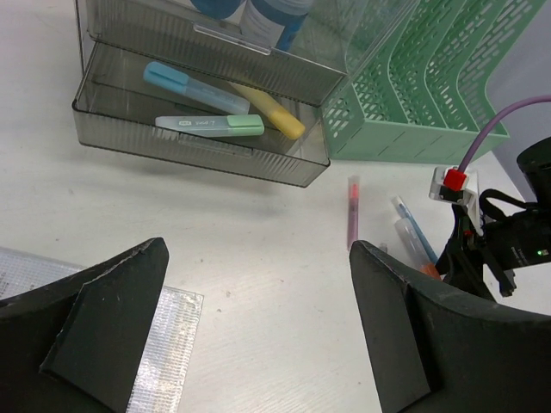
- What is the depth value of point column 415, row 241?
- 19.2 inches
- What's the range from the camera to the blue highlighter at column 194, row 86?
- 14.2 inches
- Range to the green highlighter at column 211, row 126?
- 13.9 inches
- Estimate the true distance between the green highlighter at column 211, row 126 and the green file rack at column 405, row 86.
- 19.1 inches
